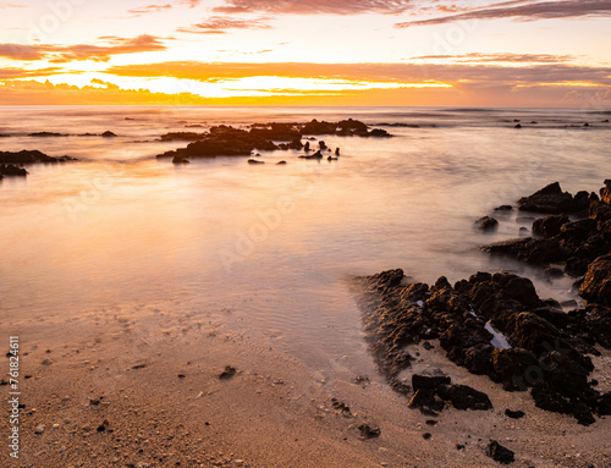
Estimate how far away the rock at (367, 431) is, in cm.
648.0
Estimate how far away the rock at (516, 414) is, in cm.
679.7
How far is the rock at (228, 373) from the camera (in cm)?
784.4
